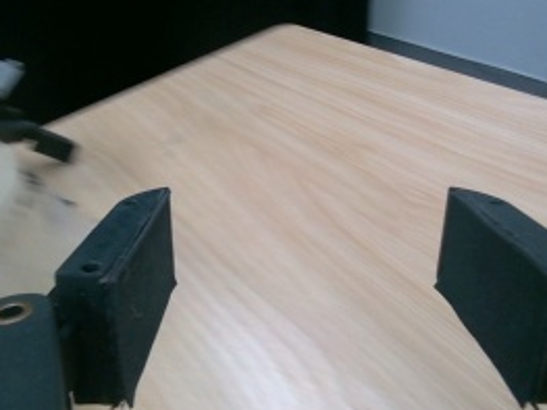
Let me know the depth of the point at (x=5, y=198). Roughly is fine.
0.2m
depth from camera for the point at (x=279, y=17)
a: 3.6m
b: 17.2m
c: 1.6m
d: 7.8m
c
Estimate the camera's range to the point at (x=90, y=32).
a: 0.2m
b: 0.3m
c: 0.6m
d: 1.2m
d
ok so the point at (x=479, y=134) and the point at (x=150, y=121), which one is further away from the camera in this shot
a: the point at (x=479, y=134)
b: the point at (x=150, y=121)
b
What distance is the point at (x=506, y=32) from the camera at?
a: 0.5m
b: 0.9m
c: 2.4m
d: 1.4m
d
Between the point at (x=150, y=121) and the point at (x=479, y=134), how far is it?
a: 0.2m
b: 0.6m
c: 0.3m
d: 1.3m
c
